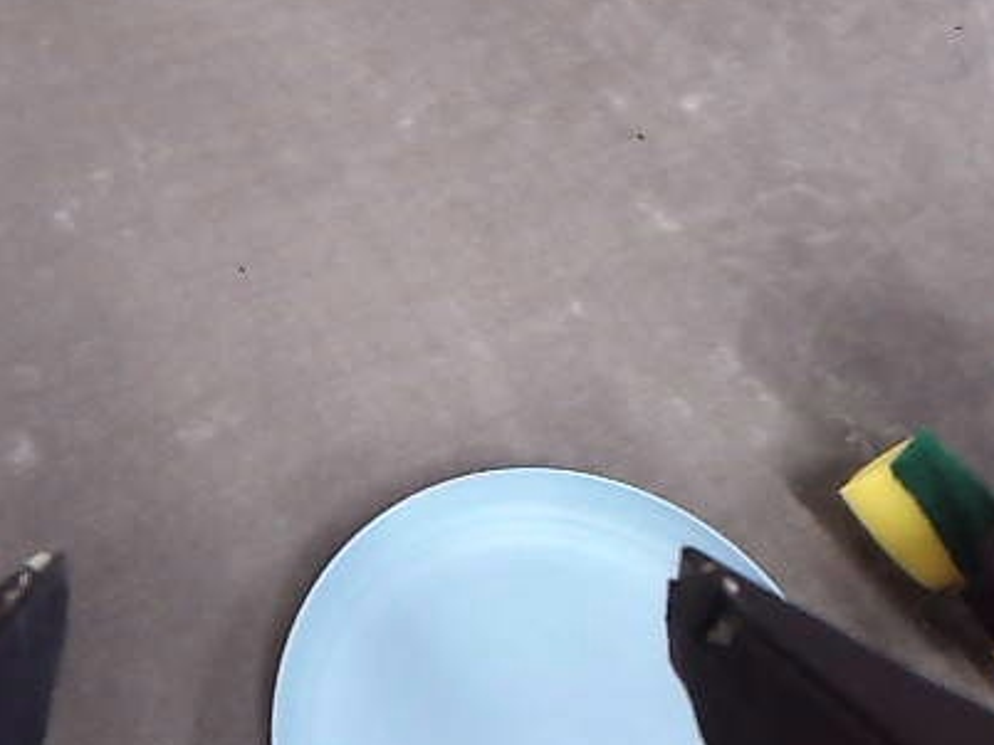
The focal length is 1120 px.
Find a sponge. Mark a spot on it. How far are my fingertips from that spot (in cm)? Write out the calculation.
Where the fingertips would meet: at (369, 590), depth ~ 13.3 cm
Sponge: at (926, 508), depth ~ 42.8 cm
Forward = object depth - fingertip depth = 42.8 - 13.3 = 29.5 cm
Right of the fingertips ~ 21.1 cm
Down from the fingertips ~ 2.8 cm
Total distance = sqrt(forward**2 + right**2 + down**2) = sqrt(29.5**2 + 21.1**2 + 2.8**2) = 36.4 cm
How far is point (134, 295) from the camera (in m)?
0.515
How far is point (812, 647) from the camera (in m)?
0.102
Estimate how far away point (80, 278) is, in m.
0.518
